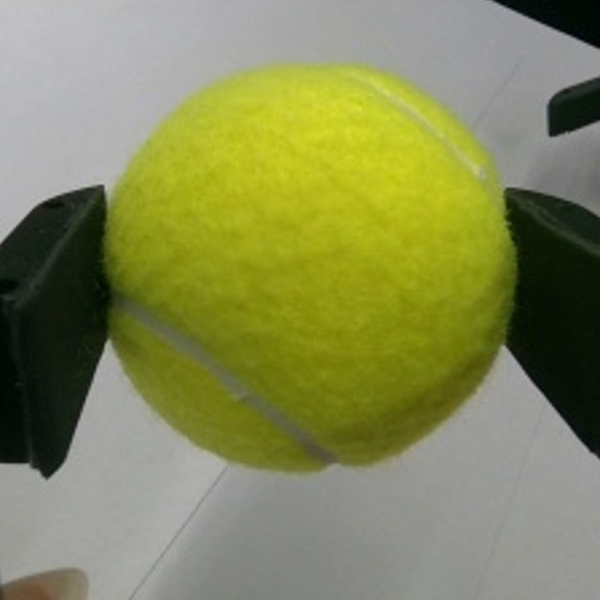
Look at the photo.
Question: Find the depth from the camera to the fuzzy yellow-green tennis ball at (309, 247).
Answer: Approx. 78 mm

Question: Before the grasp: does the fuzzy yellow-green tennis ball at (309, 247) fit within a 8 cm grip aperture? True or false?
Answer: True

